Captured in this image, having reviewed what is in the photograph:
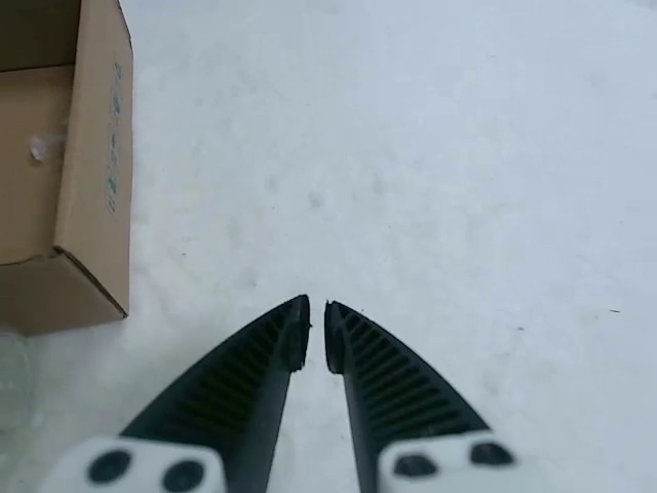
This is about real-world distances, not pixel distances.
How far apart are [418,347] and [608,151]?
14.4cm

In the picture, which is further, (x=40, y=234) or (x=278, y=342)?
(x=40, y=234)

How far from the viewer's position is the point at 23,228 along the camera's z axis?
0.620ft

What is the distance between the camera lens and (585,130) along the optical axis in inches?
9.26

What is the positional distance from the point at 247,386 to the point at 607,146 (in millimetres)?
218

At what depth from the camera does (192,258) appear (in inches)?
7.42

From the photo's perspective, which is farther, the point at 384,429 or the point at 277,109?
the point at 277,109

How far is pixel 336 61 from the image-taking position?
24.6 centimetres

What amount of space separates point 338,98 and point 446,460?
7.61 inches

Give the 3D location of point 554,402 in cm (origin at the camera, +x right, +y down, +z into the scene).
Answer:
(8.0, 5.8, 17.2)

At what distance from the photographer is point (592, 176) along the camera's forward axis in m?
0.22

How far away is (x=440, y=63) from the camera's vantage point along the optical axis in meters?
0.25

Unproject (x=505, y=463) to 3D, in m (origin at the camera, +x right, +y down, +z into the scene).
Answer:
(0.027, 0.036, 0.076)

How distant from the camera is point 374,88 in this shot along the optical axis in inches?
9.41

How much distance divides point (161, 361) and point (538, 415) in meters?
0.14

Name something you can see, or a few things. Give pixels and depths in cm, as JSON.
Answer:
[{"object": "box", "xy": [93, 154], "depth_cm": 16.1}]

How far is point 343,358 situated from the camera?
4.54 inches
